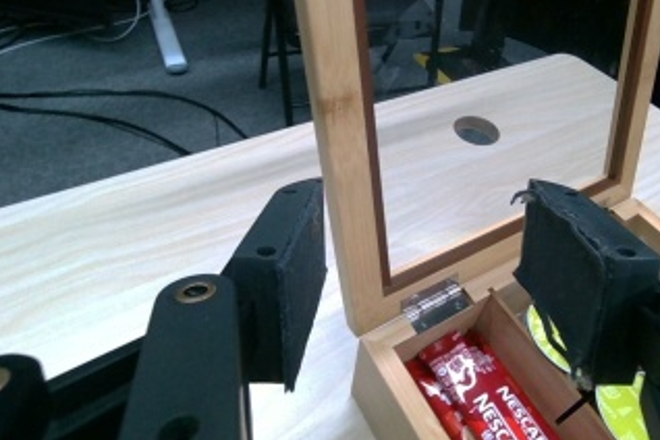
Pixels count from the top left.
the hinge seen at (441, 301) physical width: 0.019 m
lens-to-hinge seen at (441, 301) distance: 0.247 m
